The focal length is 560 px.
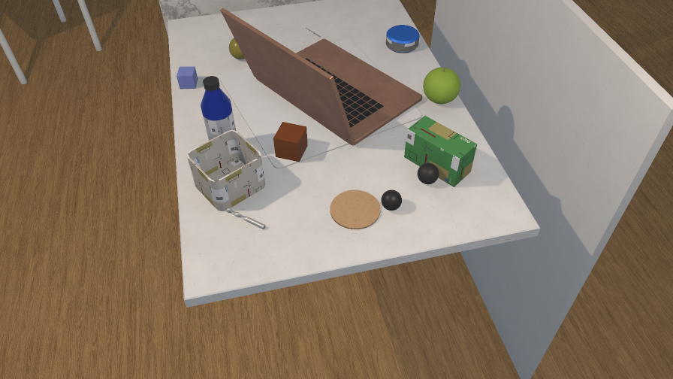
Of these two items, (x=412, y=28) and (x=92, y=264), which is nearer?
(x=412, y=28)

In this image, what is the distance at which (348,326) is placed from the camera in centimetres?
173.5

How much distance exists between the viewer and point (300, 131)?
1.157 meters

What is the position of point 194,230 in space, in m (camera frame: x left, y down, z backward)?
(0.267, 0.077, -1.056)

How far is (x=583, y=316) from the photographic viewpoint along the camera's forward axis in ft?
5.745

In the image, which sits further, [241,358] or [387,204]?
[241,358]

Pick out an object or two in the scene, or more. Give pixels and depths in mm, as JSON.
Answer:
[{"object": "block", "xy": [187, 77], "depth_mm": 1327}, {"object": "bin", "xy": [223, 162], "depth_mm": 1160}, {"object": "laptop", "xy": [318, 88], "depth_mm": 1101}, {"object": "ball", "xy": [428, 173], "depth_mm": 1099}]

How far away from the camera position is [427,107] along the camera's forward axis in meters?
1.293

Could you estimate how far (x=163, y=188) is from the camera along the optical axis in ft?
7.018

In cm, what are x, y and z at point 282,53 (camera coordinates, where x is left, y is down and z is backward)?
(10.5, -26.7, -110.2)

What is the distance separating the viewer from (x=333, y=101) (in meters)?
1.095

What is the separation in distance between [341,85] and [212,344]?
2.921 ft

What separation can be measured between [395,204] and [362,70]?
0.447 m

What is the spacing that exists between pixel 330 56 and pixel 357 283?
77.6cm

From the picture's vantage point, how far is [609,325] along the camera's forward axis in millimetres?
1729

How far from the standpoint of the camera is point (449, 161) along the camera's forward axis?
42.89 inches

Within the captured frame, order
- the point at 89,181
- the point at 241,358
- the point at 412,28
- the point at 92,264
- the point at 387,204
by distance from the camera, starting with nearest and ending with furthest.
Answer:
the point at 387,204 → the point at 412,28 → the point at 241,358 → the point at 92,264 → the point at 89,181

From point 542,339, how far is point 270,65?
37.70 inches
